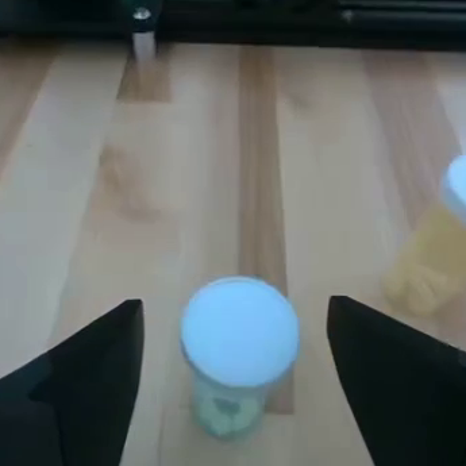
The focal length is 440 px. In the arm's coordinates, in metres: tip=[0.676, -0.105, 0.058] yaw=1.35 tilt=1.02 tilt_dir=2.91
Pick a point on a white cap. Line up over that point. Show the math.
White cap: at (239, 335)
Spot straight below the gripper: (233, 316)
Gap right in the image: about 0.000 m
Gap up in the image: about -0.009 m
Image right, in the arm's axes = (cos(yaw), sin(yaw)) = (cos(1.35), sin(1.35)) = (0.219, 0.976)
Image up, in the arm's axes = (-sin(yaw), cos(yaw)) = (-0.976, 0.219)
Move = gap right * image right + gap up * image up = 0.000 * (0.219, 0.976) + (-0.009) * (-0.976, 0.219) = (0.009, -0.002) m
Goal = tip + move = (0.676, -0.105) + (0.009, -0.002) = (0.685, -0.107) m
Length of the move = sqrt(0.009^2 + (-0.002)^2) = 0.009 m
Lined up to begin with (within 0.02 m)? 0.009 < 0.02, so yes
